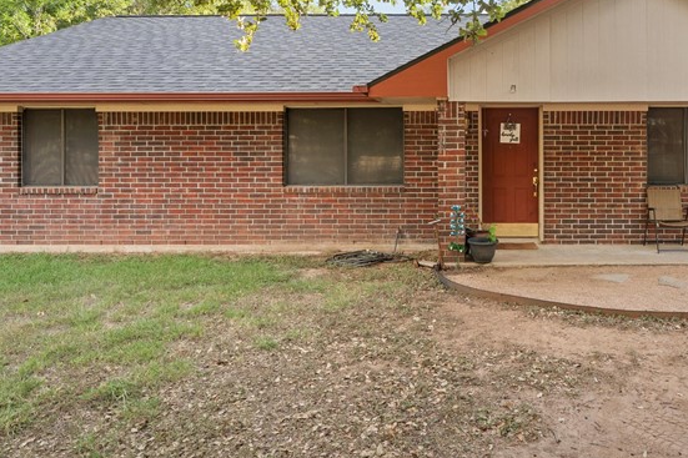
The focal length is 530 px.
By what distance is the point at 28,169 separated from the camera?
10.8 metres

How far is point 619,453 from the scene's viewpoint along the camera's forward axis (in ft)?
9.50

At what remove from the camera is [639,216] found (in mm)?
7946

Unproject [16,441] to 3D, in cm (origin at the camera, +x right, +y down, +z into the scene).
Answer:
(-181, 119, 393)

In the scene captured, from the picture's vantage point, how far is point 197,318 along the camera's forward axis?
19.8 feet

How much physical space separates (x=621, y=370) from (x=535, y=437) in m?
1.23

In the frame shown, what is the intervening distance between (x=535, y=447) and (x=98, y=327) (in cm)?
441

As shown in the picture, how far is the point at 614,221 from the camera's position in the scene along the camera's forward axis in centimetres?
808

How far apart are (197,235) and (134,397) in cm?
597

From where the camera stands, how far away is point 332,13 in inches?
283

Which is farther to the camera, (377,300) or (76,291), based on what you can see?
(76,291)

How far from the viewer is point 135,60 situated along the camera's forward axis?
10.7 meters

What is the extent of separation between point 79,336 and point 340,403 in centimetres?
291

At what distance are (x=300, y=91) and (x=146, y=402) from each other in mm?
5587

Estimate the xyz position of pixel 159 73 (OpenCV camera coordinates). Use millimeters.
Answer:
(-3033, -2772, 10003)

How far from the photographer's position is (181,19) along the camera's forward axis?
13055mm

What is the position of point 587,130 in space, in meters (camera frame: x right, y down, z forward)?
(4.02, -1.60, 8.00)

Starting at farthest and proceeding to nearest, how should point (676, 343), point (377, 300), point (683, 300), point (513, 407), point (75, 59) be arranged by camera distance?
point (75, 59), point (377, 300), point (683, 300), point (676, 343), point (513, 407)

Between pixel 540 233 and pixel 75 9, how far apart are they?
14952 mm

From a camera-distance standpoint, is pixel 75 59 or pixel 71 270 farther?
pixel 75 59

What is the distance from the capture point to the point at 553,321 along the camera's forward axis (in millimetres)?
5096

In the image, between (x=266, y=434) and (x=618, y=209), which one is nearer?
(x=266, y=434)

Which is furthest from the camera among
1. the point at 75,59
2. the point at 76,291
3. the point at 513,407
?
the point at 75,59
